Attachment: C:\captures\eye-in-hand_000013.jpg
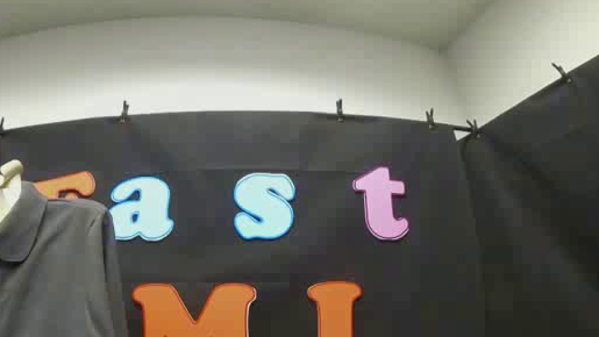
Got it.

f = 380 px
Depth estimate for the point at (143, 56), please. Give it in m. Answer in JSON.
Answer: {"answer_m": 2.44}
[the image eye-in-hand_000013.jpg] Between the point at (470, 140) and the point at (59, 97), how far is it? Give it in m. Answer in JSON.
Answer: {"answer_m": 2.41}
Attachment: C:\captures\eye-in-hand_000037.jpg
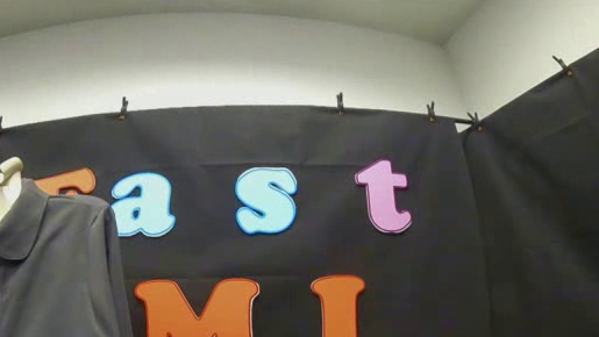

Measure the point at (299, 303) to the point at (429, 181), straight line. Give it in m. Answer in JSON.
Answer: {"answer_m": 0.70}
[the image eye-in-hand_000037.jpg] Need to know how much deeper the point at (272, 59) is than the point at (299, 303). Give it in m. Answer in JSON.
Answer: {"answer_m": 1.47}
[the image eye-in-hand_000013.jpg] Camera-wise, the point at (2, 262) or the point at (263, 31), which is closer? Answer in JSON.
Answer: {"answer": "point at (2, 262)"}
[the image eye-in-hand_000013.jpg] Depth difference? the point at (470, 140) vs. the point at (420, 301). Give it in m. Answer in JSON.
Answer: {"answer_m": 0.33}
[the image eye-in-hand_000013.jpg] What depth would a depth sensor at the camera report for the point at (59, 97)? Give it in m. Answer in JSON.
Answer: {"answer_m": 2.18}
